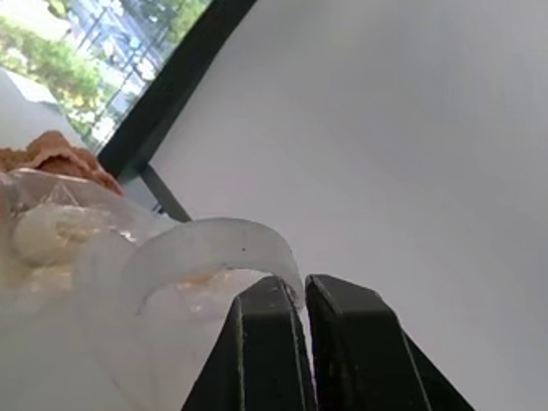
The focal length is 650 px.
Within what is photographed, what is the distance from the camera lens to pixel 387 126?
0.770 meters

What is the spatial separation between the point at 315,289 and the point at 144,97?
87.3 centimetres

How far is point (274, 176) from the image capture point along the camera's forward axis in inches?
32.42

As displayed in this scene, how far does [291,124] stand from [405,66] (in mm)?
152

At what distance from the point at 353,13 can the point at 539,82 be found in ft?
0.787

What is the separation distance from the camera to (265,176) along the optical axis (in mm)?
829

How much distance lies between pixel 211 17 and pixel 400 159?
0.347 metres

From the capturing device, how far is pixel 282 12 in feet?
2.863

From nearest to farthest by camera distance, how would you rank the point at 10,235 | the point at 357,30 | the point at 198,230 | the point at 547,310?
the point at 198,230 < the point at 10,235 < the point at 547,310 < the point at 357,30

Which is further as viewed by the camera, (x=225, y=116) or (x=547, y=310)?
(x=225, y=116)

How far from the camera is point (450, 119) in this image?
73.6 cm

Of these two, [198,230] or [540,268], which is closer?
[198,230]

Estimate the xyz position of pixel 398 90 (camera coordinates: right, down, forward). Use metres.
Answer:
(0.141, -0.130, 0.774)

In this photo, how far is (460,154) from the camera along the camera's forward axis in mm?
720

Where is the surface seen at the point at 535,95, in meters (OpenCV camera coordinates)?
(0.266, -0.111, 0.699)

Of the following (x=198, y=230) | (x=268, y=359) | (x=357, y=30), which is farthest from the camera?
(x=357, y=30)

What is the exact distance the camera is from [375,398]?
6.6 centimetres

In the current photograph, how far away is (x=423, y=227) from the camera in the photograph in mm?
719

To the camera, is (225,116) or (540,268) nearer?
(540,268)

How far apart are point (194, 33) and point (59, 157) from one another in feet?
1.368

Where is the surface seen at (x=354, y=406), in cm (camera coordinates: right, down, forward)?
(0.8, 2.1, 6.6)

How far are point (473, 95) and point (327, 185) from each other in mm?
188

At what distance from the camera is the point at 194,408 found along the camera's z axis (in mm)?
67
